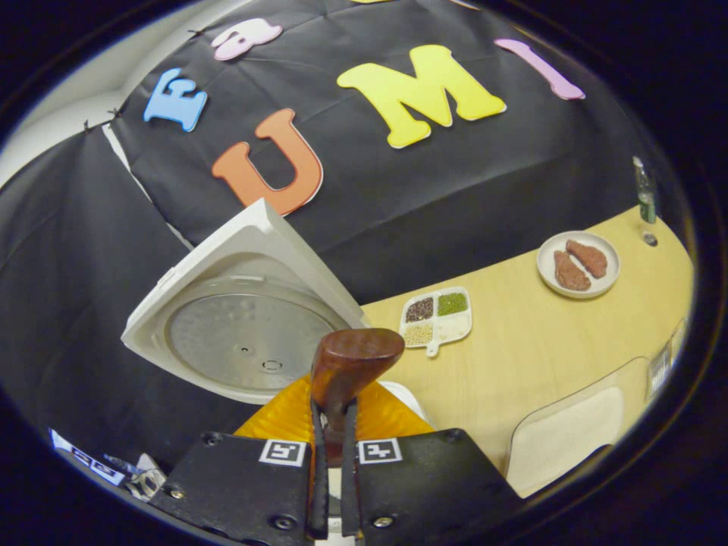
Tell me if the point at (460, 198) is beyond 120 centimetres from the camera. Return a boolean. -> false
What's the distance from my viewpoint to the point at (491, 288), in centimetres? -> 50.1 centimetres
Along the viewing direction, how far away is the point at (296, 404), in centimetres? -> 9.5 centimetres
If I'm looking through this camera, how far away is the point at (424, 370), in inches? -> 16.5 inches
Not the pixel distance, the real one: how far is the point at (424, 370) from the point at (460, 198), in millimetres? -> 464 millimetres
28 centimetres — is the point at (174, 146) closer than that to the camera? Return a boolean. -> false
